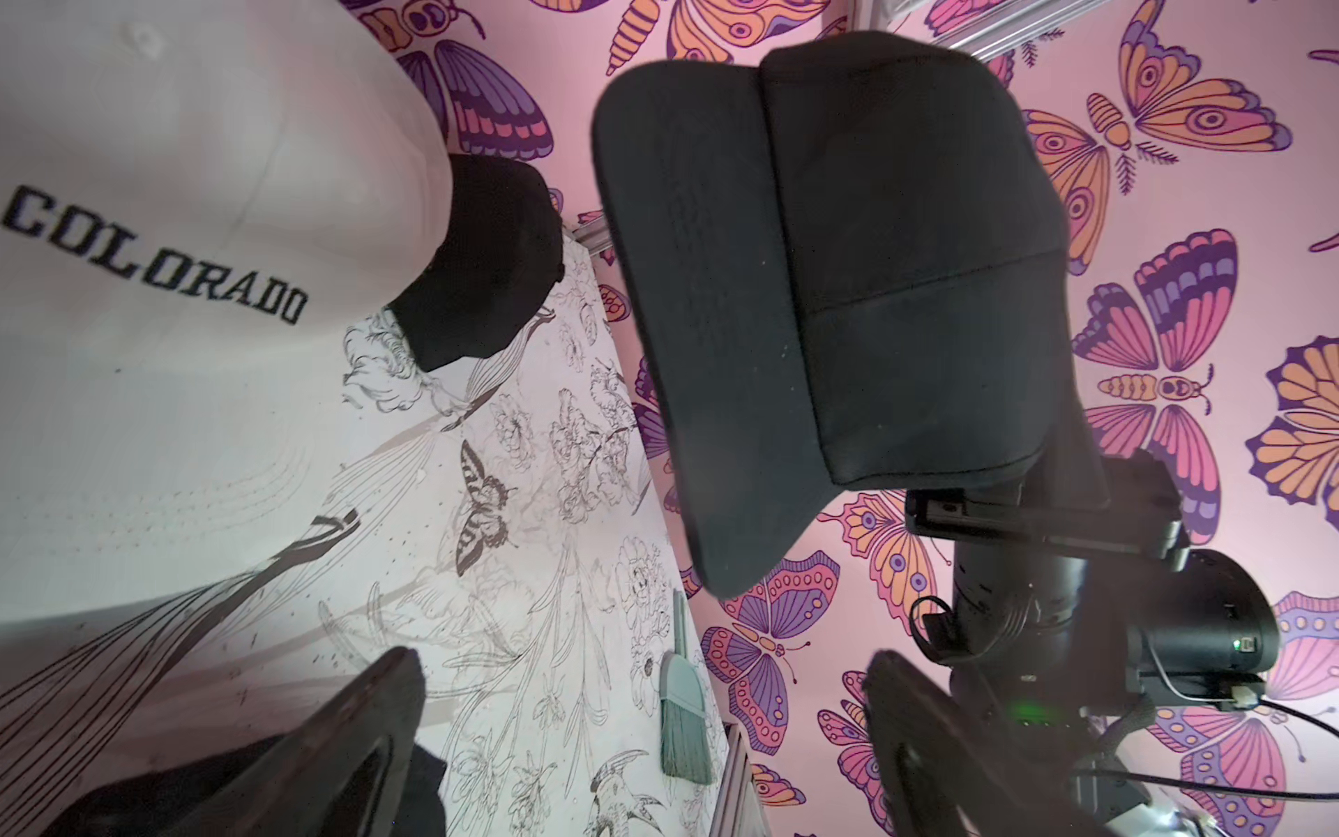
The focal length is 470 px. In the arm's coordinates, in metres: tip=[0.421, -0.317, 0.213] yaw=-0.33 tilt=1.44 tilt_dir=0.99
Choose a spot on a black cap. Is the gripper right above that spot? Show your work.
Black cap: at (834, 207)
Going straight down, the gripper lands at: (122, 779)
Offset right in the image ≈ -0.009 m, after correcting for the viewing angle (in raw pixels, the point is right of the landing spot)
Offset up in the image ≈ 0.119 m
Image right, in the arm's axes = (cos(yaw), sin(yaw)) = (cos(-0.33), sin(-0.33)) = (0.946, -0.324)
Image up, in the arm's axes = (-sin(yaw), cos(yaw)) = (0.324, 0.946)
Move = offset right × image right + offset up × image up = -0.009 × (0.946, -0.324) + 0.119 × (0.324, 0.946) = (0.030, 0.115) m
Goal = tip + move = (0.421, -0.317) + (0.030, 0.115) = (0.451, -0.202) m
Distance to move = √(0.030² + 0.115²) = 0.119 m
Lined up (within 0.02 m)? 0.119 ≥ 0.02, so no
